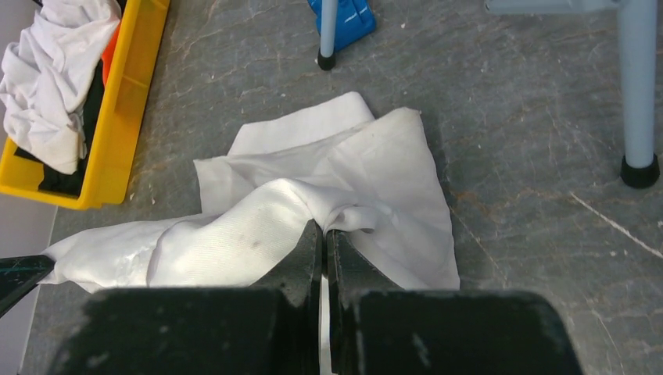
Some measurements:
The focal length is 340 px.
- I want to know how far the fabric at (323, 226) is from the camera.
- ~134 millimeters.
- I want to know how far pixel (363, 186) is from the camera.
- ~301 millimeters.
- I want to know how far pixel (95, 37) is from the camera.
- ~468 millimeters.
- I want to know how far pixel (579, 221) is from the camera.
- ~252 millimeters.
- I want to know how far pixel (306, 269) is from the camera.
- ~90 millimeters.
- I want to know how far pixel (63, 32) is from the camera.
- ~488 millimeters.
